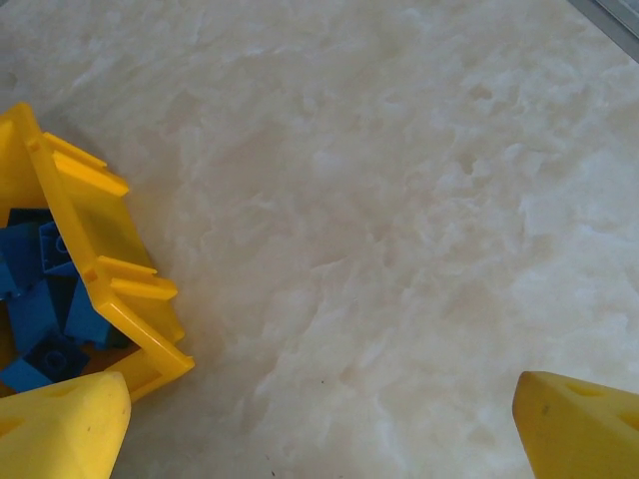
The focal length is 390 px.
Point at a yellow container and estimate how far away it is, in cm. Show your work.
Position in the image: (50, 174)
Opposite edges: (9, 111), (167, 382)
Size in pixels = √((167 - 9)² + (382 - 111)²) = 314 px
Physical size ≈ 18.4 cm
Distance from the camera = focal length × physical size / size in pixels = 390 × 18.4 / 314 = 22.9 cm
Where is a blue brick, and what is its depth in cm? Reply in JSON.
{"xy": [36, 313], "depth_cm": 24.6}
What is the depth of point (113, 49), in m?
0.33
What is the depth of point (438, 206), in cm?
24.3
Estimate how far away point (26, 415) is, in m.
0.07
